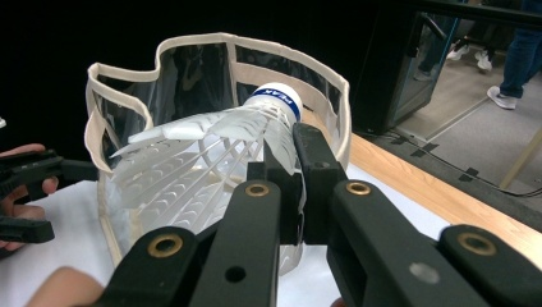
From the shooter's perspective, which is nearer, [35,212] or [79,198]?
[35,212]

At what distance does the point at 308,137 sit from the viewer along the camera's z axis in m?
0.10

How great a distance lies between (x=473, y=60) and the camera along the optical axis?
285.6 centimetres

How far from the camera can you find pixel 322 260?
0.33m

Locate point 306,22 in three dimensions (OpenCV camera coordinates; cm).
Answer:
(16.1, -59.3, 125.5)

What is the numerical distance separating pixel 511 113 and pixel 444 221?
227.9cm

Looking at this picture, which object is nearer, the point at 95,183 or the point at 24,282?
the point at 24,282

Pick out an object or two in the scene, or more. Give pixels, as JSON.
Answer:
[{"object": "shuttlecock", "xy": [192, 159]}]

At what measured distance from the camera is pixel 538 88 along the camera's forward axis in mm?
2330

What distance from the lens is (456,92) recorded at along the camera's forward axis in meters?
2.27

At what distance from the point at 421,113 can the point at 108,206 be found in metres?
2.13

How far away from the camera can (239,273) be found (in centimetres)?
5.2

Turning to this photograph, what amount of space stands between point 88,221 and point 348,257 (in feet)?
1.33

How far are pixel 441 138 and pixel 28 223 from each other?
1998 millimetres

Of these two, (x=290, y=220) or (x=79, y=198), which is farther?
(x=79, y=198)

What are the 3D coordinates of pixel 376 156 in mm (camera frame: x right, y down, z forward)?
(196, 6, 513)

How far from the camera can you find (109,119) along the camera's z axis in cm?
26.3

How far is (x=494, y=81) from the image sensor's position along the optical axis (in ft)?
8.07
